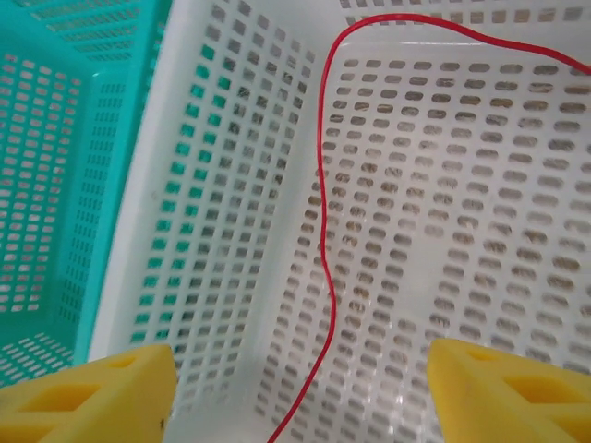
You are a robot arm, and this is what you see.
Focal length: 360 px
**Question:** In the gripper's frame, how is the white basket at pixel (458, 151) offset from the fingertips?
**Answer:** 9.0 cm right, 2.2 cm up, 12.9 cm forward

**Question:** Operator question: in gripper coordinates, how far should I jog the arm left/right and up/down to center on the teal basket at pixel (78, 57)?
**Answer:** 22.1 cm left, 6.8 cm up

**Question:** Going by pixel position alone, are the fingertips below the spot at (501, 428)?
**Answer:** no

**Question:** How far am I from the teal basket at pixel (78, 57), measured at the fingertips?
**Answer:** 40.3 cm

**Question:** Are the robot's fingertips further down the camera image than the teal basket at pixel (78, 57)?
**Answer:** yes

